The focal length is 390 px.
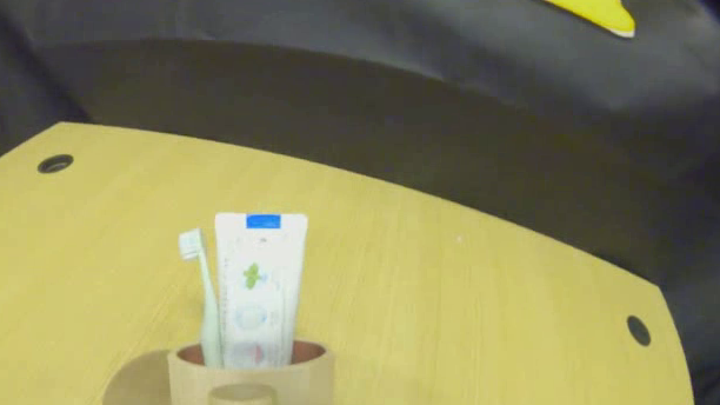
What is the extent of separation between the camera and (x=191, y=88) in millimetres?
469

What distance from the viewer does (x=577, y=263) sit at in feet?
1.567

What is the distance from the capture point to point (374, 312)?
0.309 m

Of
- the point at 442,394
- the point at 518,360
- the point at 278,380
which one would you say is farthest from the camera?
the point at 518,360

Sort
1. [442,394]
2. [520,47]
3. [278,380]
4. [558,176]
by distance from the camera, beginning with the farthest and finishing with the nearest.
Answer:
[558,176] > [520,47] > [442,394] > [278,380]

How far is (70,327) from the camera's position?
0.702ft

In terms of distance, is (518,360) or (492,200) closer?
(518,360)

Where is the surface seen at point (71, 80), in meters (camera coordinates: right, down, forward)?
(-0.435, -0.265, 0.455)

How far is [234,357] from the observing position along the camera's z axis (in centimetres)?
13.5

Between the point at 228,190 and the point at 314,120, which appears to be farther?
the point at 314,120

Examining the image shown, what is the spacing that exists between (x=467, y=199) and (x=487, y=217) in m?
0.040

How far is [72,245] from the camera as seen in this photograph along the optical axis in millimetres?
291

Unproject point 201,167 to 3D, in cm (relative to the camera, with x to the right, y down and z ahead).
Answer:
(-20.1, -5.8, 46.0)

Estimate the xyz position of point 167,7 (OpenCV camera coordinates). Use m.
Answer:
(-0.218, -0.314, 0.393)

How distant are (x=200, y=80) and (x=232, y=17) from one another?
113 millimetres

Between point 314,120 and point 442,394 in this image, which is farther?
point 314,120

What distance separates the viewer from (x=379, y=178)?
53.5 cm

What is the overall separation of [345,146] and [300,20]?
202 mm

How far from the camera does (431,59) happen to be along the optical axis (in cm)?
41.7

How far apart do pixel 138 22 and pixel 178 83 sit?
124 mm

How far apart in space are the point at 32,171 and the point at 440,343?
57.8 centimetres

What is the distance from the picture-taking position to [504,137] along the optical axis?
0.459m

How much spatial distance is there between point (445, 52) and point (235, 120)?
0.296 meters
